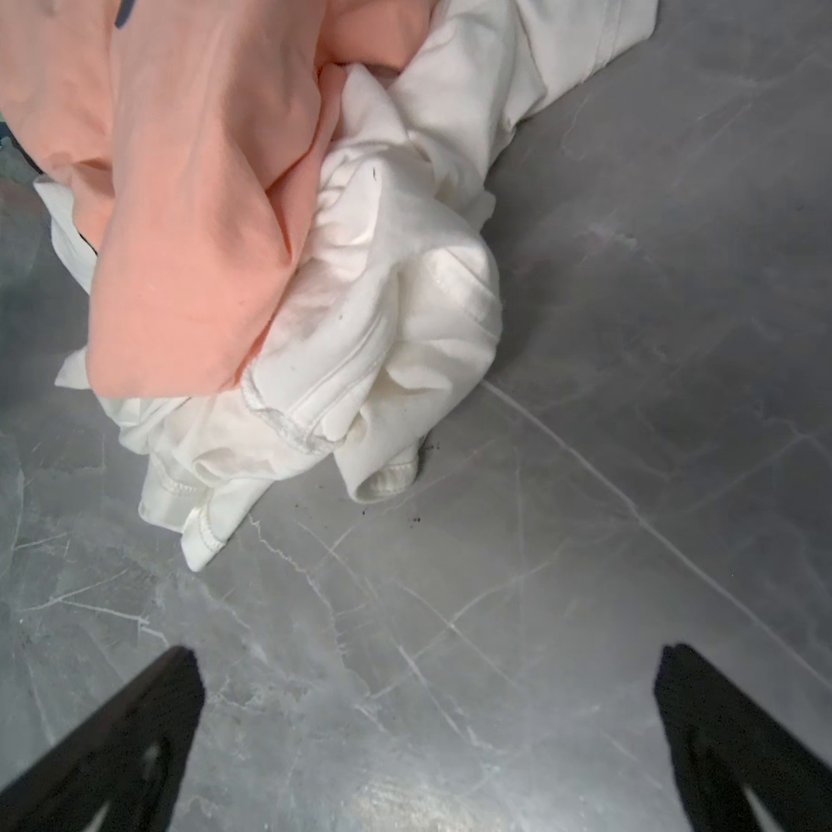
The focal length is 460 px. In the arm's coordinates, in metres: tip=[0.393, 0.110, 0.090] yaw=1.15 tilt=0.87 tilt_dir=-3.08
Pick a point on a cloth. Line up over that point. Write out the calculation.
Cloth: pixel (378, 344)
Where the gripper would land: (526, 616)
Offset right in the picture ≈ -0.025 m
Offset up in the picture ≈ 0.079 m
Picture right, in the arm's axes = (cos(yaw), sin(yaw)) = (cos(1.15), sin(1.15)) = (0.408, 0.913)
Picture up, in the arm's axes = (-sin(yaw), cos(yaw)) = (-0.913, 0.408)
Move = offset right × picture right + offset up × picture up = -0.025 × (0.408, 0.913) + 0.079 × (-0.913, 0.408) = (-0.082, 0.009) m
Target = tip + move = (0.393, 0.110) + (-0.082, 0.009) = (0.311, 0.119) m
Distance to move = √((-0.082)² + 0.009²) = 0.082 m
Lined up before the move (within 0.02 m)? 0.082 ≥ 0.02, so no
